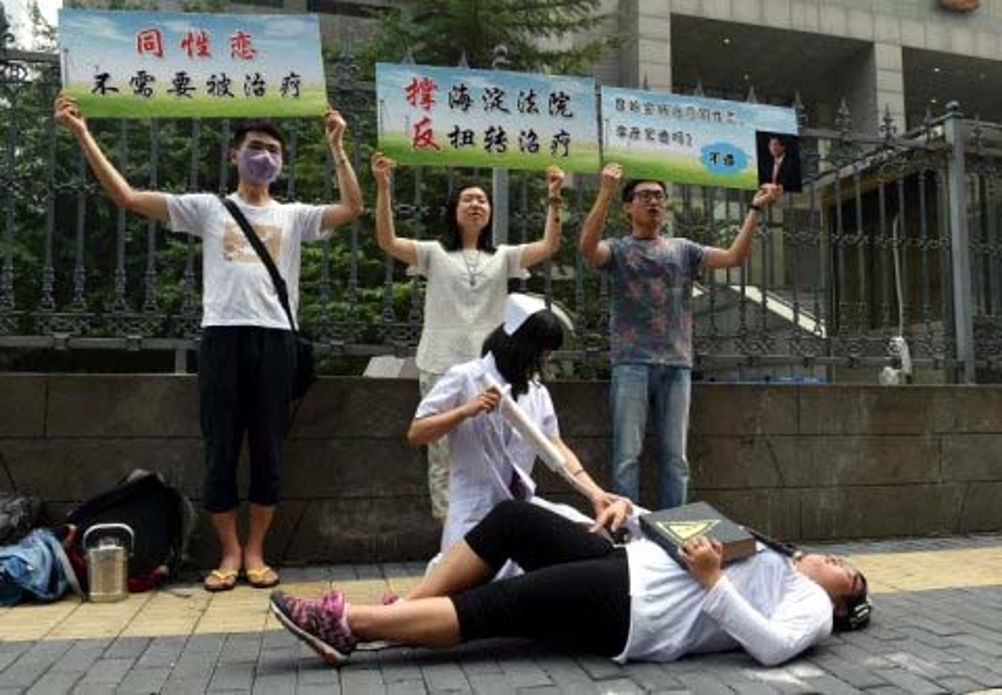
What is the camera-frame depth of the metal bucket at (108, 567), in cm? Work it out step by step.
Opposite edges: (108, 522), (108, 602)
Actual size parallel to the image plane ≈ 38.1 cm
Size in the image = 602 − 522 = 80 px
Focal length ≈ 970 px
Distance from the camera = focal length × actual size ÷ size in the image = 970 × 38.1 ÷ 80 = 462.0 cm
